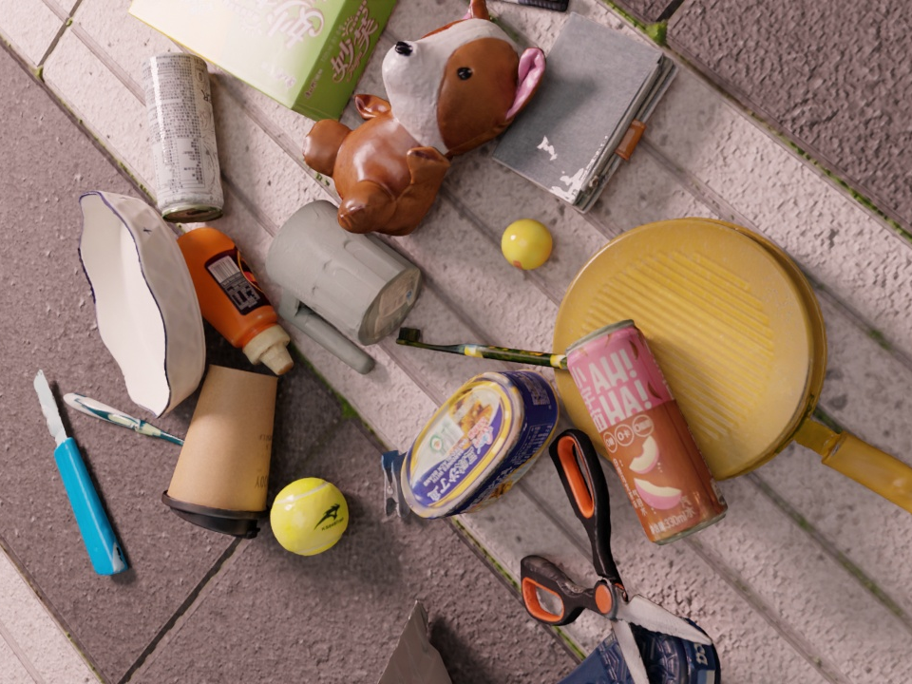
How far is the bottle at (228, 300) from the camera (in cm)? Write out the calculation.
Edge pixels: (190, 230), (277, 375)
Real span across the view ≈ 15.2 cm
Span in pixels = sqrt((277 - 190)^2 + (375 - 230)^2) = 169 px
Focal length ≈ 870 px
Depth = focal length * real span / span in pixels = 870 * 15.2 / 169 = 78.2 cm
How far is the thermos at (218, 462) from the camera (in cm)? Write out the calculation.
Edge pixels: (260, 373), (207, 529)
Real span across the view ≈ 14.6 cm
Span in pixels = sqrt((260 - 207)^2 + (529 - 373)^2) = 165 px
Depth = focal length * real span / span in pixels = 870 * 14.6 / 165 = 77.0 cm
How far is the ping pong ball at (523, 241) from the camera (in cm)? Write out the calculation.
Edge pixels: (500, 244), (553, 244)
Real span across the view ≈ 4.2 cm
Span in pixels = 553 - 500 = 53 px
Depth = focal length * real span / span in pixels = 870 * 4.2 / 53 = 68.9 cm
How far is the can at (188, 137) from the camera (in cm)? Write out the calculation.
Edge pixels: (172, 53), (191, 223)
Real span across the view ≈ 15.7 cm
Span in pixels = sqrt((191 - 172)^2 + (223 - 53)^2) = 171 px
Depth = focal length * real span / span in pixels = 870 * 15.7 / 171 = 79.9 cm
